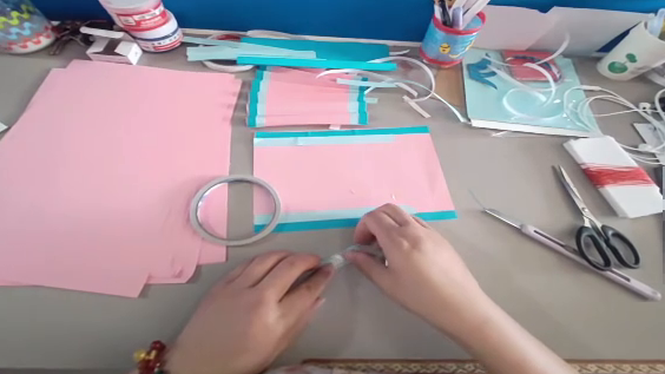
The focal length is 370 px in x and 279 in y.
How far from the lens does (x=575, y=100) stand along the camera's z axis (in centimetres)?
47.1

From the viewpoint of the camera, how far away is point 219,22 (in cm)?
45.7

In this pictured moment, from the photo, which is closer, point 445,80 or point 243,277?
point 243,277

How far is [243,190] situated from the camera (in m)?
0.40

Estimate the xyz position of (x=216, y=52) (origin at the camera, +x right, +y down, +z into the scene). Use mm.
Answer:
(-151, -227, 440)

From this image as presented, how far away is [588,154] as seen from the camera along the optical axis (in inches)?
17.23

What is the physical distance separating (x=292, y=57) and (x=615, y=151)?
0.43 m

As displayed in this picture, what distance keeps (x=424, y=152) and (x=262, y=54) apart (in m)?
0.27

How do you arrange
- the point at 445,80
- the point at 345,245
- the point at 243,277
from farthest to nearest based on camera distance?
1. the point at 445,80
2. the point at 345,245
3. the point at 243,277

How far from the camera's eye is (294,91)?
1.459 ft

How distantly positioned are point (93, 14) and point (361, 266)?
20.74 inches

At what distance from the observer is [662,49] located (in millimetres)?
421

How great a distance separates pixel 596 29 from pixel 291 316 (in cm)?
59.7

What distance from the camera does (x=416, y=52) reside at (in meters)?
0.48

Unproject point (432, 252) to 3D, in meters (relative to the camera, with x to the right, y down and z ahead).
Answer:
(0.081, 0.066, 0.323)

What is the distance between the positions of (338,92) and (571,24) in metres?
0.35

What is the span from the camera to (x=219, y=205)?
0.40m

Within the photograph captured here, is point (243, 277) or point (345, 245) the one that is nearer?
point (243, 277)

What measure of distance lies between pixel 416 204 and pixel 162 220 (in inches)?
10.28

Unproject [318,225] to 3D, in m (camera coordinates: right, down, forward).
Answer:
(-0.014, 0.049, 0.396)

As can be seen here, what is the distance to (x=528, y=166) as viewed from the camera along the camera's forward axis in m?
0.44

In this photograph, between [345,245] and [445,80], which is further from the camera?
[445,80]

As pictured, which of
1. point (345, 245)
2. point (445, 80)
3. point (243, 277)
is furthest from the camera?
point (445, 80)
